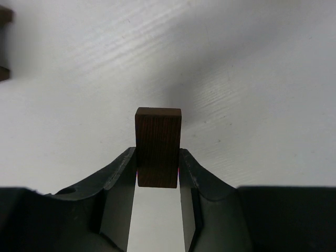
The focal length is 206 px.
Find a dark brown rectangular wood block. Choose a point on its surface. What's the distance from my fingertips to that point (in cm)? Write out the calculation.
Where the fingertips would meet: at (158, 152), depth: about 14.9 cm
Dark brown rectangular wood block: at (158, 146), depth: about 14.0 cm
Forward = object depth - fingertip depth = 14.0 - 14.9 = -0.9 cm
Right of the fingertips: about 0.0 cm
Down from the fingertips: about -0.5 cm
Distance = sqrt(forward^2 + right^2 + down^2) = sqrt((-0.9)^2 + 0.0^2 + (-0.5)^2) = 1.0 cm
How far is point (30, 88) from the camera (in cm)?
18.8
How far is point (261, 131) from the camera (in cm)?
19.2
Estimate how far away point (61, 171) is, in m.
0.227
